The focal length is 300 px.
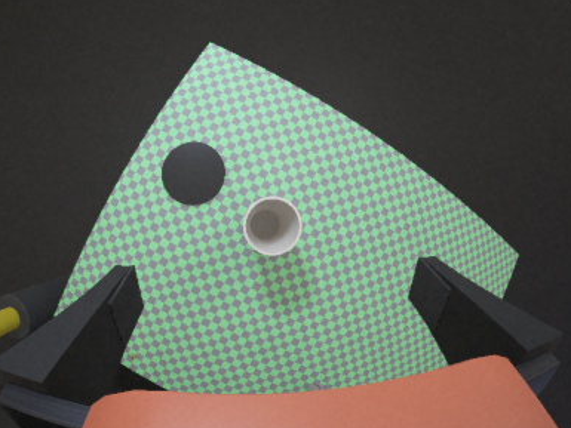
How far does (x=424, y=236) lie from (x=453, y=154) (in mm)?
933

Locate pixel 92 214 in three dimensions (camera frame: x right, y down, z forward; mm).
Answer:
(-713, 3, 969)

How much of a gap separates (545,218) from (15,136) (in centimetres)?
278.7

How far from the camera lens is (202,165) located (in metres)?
0.454

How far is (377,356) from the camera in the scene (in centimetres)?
50.5

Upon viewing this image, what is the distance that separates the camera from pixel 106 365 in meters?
0.064

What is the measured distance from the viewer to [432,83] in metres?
1.233

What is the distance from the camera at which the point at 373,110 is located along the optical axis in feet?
3.834

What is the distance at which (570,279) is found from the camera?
1.444 metres

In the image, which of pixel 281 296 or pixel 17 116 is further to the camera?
pixel 17 116

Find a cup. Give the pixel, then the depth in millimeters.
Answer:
(272,225), 471 millimeters

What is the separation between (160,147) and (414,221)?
1.492 feet

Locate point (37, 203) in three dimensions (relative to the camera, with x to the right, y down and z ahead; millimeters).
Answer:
(-980, -37, 922)

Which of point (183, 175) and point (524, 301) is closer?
point (183, 175)

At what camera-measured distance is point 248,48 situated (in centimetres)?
108.5

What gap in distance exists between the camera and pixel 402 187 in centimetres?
51.7

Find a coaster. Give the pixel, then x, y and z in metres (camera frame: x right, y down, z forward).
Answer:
(193,174), at (-0.141, -0.062, 0.451)

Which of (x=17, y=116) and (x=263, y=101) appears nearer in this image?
(x=263, y=101)

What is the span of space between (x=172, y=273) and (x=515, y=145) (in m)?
1.772
